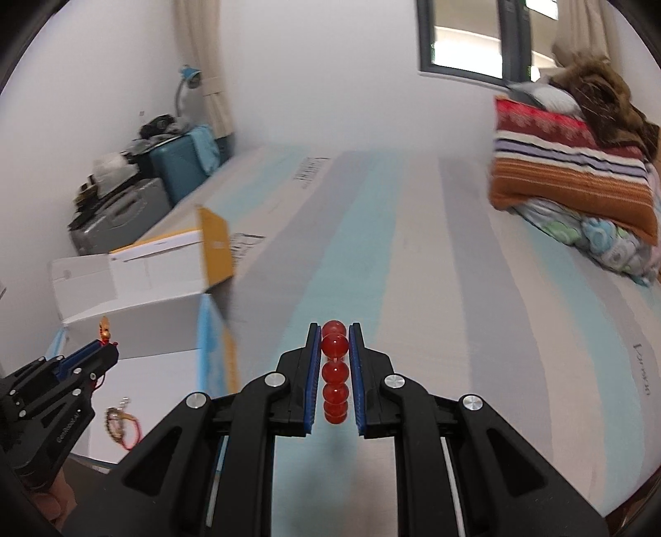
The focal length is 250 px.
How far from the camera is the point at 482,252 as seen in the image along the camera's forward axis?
563 mm

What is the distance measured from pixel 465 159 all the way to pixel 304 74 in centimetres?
85.5

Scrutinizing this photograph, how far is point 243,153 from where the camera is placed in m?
1.158

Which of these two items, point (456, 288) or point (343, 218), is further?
point (343, 218)

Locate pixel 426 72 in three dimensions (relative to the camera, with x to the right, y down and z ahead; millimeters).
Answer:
(388, -862, 820)

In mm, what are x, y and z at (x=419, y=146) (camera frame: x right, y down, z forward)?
(377, -565, 1035)

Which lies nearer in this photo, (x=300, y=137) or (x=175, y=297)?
(x=175, y=297)

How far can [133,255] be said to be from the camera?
0.465m

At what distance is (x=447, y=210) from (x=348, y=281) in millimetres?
443

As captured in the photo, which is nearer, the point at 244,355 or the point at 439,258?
the point at 244,355

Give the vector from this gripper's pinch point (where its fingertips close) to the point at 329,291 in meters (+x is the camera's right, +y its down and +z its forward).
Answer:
(-0.016, 0.005, 0.349)

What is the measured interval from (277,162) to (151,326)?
0.927 m

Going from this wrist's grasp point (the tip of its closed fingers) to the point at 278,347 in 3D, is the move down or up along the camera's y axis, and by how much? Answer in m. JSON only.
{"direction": "down", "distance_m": 0.086}

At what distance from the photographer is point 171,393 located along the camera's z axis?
0.995 ft

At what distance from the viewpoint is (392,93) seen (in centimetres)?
91.7

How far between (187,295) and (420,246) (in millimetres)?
498

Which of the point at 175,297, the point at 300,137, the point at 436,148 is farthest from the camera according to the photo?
the point at 300,137

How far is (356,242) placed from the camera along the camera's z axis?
0.607m

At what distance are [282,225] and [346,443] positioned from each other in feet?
1.858

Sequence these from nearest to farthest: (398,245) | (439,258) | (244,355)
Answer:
(244,355), (439,258), (398,245)

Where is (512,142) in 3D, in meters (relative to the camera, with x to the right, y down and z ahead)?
(0.585, -0.423, 0.623)

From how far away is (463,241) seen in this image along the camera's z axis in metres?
0.596

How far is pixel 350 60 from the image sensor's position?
859 mm

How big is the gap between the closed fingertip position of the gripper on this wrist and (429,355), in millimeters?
282

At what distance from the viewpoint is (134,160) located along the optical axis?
74.6 cm

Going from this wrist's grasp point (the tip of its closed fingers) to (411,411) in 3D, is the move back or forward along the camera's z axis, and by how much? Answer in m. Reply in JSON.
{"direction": "back", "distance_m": 0.068}

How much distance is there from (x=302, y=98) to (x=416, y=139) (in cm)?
57.4
